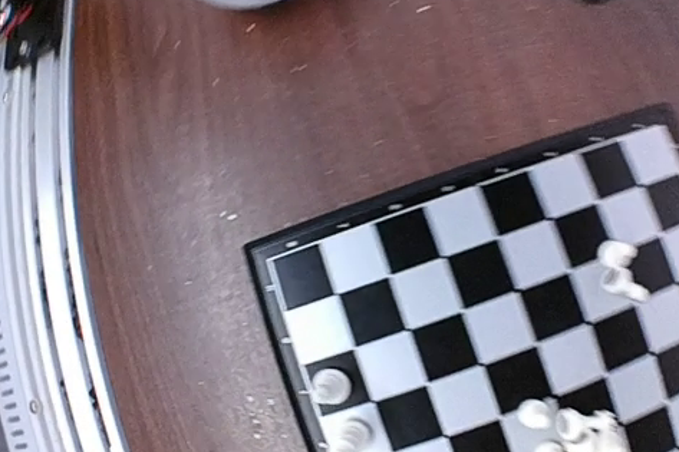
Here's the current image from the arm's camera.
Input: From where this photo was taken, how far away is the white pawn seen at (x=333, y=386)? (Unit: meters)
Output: Maybe 0.259 meters.
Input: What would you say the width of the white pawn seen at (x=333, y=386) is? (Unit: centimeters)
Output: Looks like 2.2 centimeters.
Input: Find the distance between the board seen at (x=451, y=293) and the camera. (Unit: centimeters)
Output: 26.7 centimeters or so.
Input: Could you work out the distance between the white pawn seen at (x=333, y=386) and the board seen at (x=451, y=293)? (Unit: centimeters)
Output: I'd say 8.3 centimeters.
